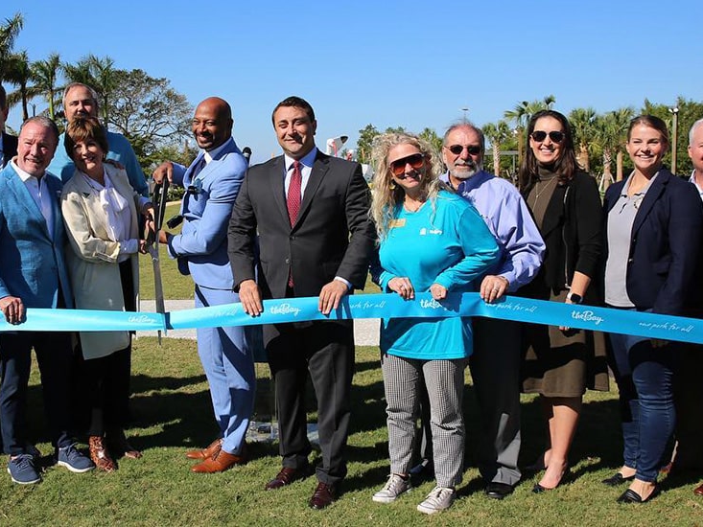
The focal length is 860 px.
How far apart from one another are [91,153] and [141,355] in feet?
14.3

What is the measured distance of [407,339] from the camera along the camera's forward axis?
450 centimetres

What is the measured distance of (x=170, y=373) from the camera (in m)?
8.08

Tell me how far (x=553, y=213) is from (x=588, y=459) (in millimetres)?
1719

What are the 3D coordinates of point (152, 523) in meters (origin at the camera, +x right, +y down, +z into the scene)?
(-1.04, 1.36, 4.39)

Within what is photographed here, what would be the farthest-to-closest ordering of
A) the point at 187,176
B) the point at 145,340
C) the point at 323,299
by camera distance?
the point at 145,340 > the point at 187,176 > the point at 323,299

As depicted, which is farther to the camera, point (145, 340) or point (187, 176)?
point (145, 340)

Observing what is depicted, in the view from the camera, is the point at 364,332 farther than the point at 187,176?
Yes

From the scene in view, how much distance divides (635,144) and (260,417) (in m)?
3.30

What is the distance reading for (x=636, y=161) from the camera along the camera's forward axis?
4.74 meters

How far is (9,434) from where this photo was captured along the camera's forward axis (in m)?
5.04

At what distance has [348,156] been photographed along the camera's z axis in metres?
5.97

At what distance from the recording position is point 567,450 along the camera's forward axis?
5103 millimetres

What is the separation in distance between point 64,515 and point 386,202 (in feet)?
7.85

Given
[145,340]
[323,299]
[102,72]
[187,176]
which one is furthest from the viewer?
[102,72]

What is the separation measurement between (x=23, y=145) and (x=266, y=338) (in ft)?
5.84

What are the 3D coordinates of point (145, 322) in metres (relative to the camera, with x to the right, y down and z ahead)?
(-1.14, 0.33, 4.66)

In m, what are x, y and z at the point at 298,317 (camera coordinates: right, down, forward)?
(-0.28, 0.29, 4.52)

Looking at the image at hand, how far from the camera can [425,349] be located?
4462 millimetres

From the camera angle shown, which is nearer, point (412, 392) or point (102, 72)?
point (412, 392)

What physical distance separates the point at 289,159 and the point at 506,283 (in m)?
1.35

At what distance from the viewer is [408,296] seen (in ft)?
14.5

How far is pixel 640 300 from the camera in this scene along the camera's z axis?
4.71 metres
